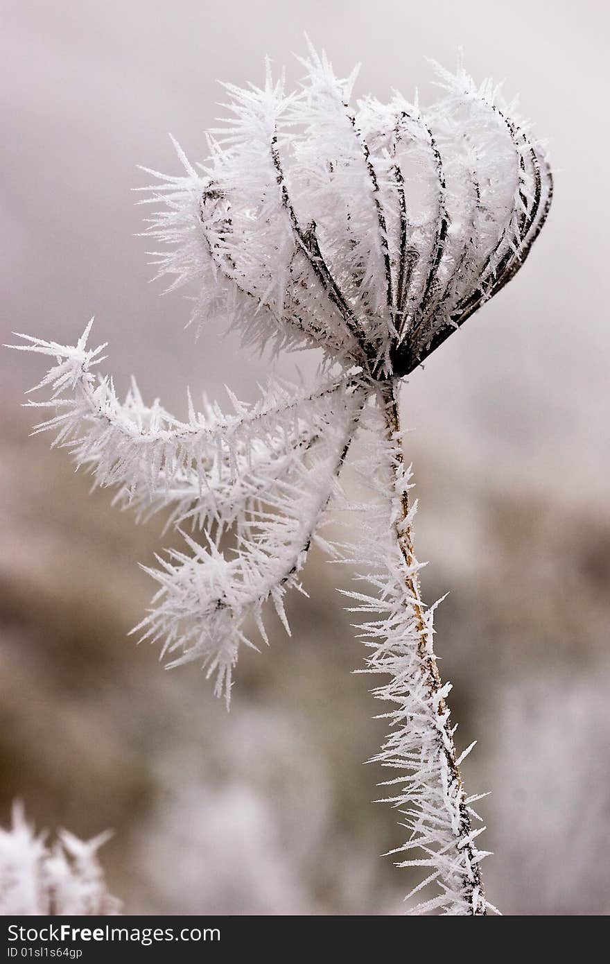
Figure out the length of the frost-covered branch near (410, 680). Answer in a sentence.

In the real world, the longest dimension of the frost-covered branch near (410, 680) is about 8cm.

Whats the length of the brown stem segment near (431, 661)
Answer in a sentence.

The actual length of the brown stem segment near (431, 661) is close to 8cm.

